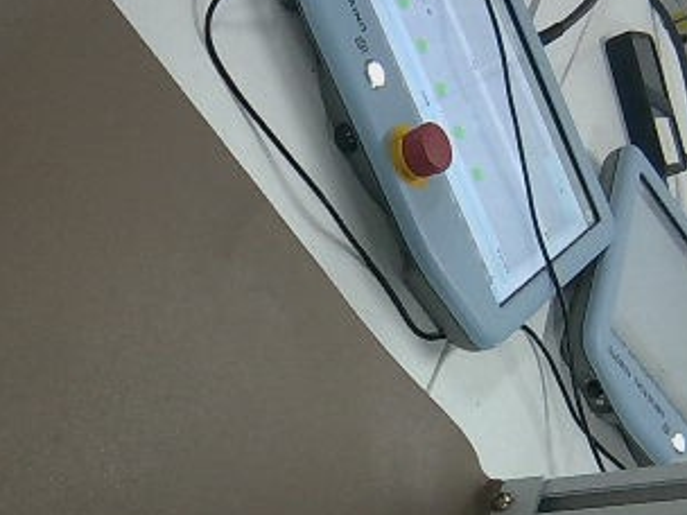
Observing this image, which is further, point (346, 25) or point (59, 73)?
point (346, 25)

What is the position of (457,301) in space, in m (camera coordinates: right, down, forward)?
(0.065, 0.026, 0.612)

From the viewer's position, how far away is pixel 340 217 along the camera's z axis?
58.0cm

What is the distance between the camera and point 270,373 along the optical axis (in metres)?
0.37

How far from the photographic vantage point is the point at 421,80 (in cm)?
64.2

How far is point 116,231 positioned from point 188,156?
0.05 meters

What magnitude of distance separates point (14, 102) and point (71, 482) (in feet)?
0.38

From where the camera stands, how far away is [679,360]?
82.0 cm

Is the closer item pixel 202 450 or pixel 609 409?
pixel 202 450

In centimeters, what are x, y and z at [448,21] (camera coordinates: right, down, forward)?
(6.4, -14.6, 68.2)

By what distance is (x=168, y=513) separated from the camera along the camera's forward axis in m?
0.32

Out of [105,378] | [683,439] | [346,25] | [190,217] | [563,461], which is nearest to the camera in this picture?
[105,378]

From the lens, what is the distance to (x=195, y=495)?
33.2 cm

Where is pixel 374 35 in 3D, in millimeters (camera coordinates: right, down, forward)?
(16, -125, 613)

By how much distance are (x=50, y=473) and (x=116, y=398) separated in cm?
3.4

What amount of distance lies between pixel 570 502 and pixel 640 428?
0.34 m

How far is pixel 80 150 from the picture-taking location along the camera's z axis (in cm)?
33.3

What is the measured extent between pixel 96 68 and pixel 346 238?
0.27 meters

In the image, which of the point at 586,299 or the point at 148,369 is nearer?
the point at 148,369

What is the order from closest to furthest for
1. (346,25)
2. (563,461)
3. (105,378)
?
(105,378)
(346,25)
(563,461)

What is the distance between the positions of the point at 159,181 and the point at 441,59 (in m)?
0.35

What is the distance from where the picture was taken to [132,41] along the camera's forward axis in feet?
1.19

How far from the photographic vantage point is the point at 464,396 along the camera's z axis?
2.118ft
